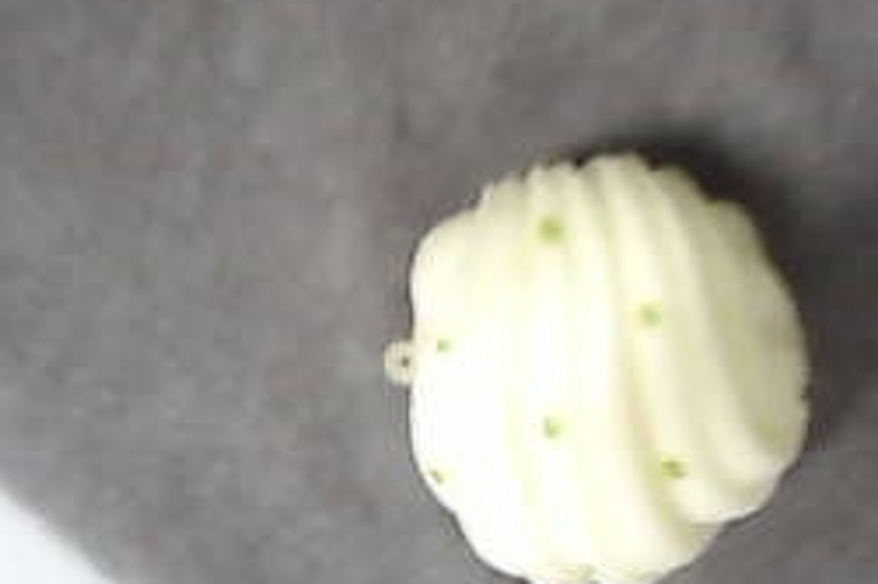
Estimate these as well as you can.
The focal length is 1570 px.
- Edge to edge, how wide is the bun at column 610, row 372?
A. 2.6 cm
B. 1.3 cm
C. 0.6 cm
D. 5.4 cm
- D
